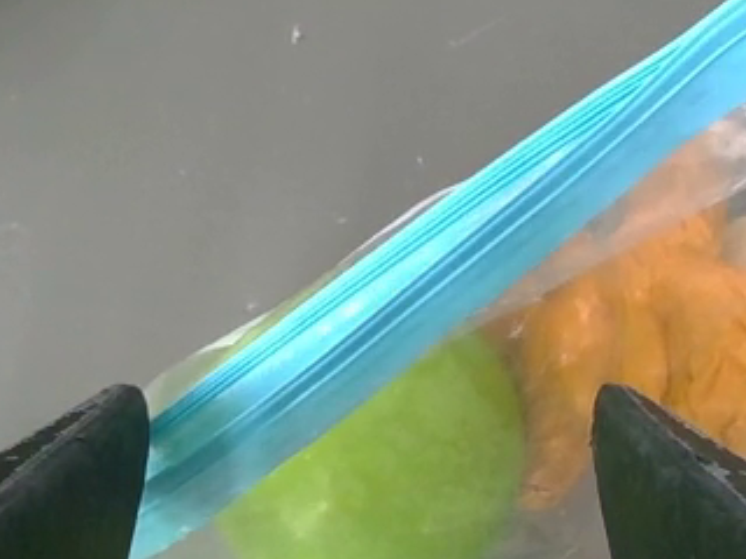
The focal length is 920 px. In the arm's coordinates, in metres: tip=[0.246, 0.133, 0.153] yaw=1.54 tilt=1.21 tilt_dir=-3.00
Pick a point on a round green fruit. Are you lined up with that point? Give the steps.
Round green fruit: pixel (399, 501)
Where the gripper would land if lowered straight down: (368, 401)
Gap right in the image ≈ -0.022 m (as if seen from straight overhead; perspective puts the point's pixel right of the landing spot)
Gap up in the image ≈ -0.012 m
Image right, in the arm's axes = (cos(yaw), sin(yaw)) = (cos(1.54), sin(1.54)) = (0.031, 1.000)
Image up, in the arm's axes = (-sin(yaw), cos(yaw)) = (-1.000, 0.031)
Move = gap right × image right + gap up × image up = -0.022 × (0.031, 1.000) + (-0.012) × (-1.000, 0.031) = (0.011, -0.022) m
Target = tip + move = (0.246, 0.133) + (0.011, -0.022) = (0.257, 0.111) m
Length of the move = √(0.011² + (-0.022)²) = 0.025 m
Lined up (within 0.02 m)? 0.025 ≥ 0.02, so no
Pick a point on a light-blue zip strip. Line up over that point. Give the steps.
Light-blue zip strip: pixel (395, 306)
Where the gripper would land if lowered straight down: (368, 401)
Gap right in the image ≈ 0.009 m
Gap up in the image ≈ 0.013 m
Image right, in the arm's axes = (cos(yaw), sin(yaw)) = (cos(1.54), sin(1.54)) = (0.031, 1.000)
Image up, in the arm's axes = (-sin(yaw), cos(yaw)) = (-1.000, 0.031)
Move = gap right × image right + gap up × image up = 0.009 × (0.031, 1.000) + 0.013 × (-1.000, 0.031) = (-0.013, 0.009) m
Target = tip + move = (0.246, 0.133) + (-0.013, 0.009) = (0.233, 0.142) m
Length of the move = √((-0.013)² + 0.009²) = 0.016 m
Lined up to begin with (within 0.02 m)? 0.016 < 0.02, so yes
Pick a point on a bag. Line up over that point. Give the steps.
Bag: pixel (369, 466)
Where the gripper would land if lowered straight down: (368, 401)
Gap right in the image ≈ -0.027 m
Gap up in the image ≈ -0.005 m
Image right, in the arm's axes = (cos(yaw), sin(yaw)) = (cos(1.54), sin(1.54)) = (0.031, 1.000)
Image up, in the arm's axes = (-sin(yaw), cos(yaw)) = (-1.000, 0.031)
Move = gap right × image right + gap up × image up = -0.027 × (0.031, 1.000) + (-0.005) × (-1.000, 0.031) = (0.004, -0.027) m
Target = tip + move = (0.246, 0.133) + (0.004, -0.027) = (0.250, 0.106) m
Length of the move = √(0.004² + (-0.027)²) = 0.027 m
Lined up to begin with (within 0.02 m)? 0.027 ≥ 0.02, so no
